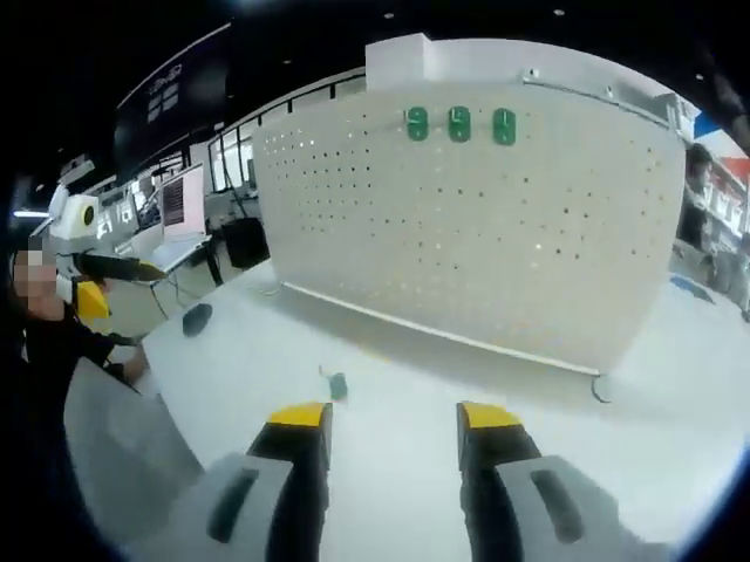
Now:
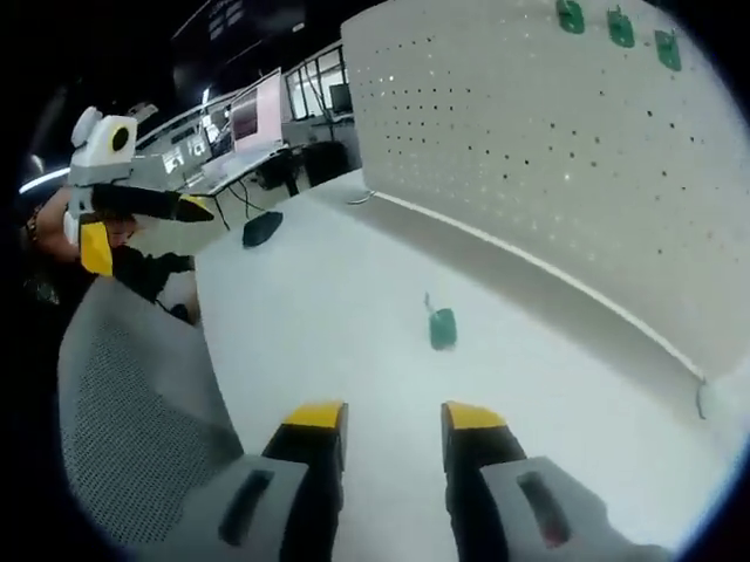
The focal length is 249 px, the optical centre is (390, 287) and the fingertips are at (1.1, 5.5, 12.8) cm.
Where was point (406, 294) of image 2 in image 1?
[310, 367]
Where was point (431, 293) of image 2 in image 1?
[323, 364]
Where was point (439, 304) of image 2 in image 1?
[335, 370]
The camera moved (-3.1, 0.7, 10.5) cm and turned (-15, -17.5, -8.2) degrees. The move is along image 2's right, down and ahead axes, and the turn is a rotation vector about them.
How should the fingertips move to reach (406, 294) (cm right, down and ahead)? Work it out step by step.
Same point in image 1: (310, 367)
Lens distortion: too large to triangulate
Estimated depth ≈ 27.2 cm
Right of the camera = (x - centre x) * depth / focal length = (406 - 390) * 27.2 / 249 = 1.7 cm
Down from the camera = (y - centre y) * depth / focal length = (294 - 287) * 27.2 / 249 = 0.8 cm
From the fingertips = (right, down, depth) - fingertips = (1.7, 0.8, 27.2) - (1.1, 5.5, 12.8) = (0.6, -4.7, 14.4) cm
Between the fingers? no
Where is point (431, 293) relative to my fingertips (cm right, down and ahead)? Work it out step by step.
Same point in image 1: (323, 364)
Lens distortion: too large to triangulate
Estimated depth ≈ 27.0 cm
Right of the camera = (x - centre x) * depth / focal length = (431 - 390) * 27.0 / 249 = 4.4 cm
Down from the camera = (y - centre y) * depth / focal length = (293 - 287) * 27.0 / 249 = 0.7 cm
From the fingertips = (right, down, depth) - fingertips = (4.4, 0.7, 27.0) - (1.1, 5.5, 12.8) = (3.3, -4.8, 14.2) cm
Between the fingers? no
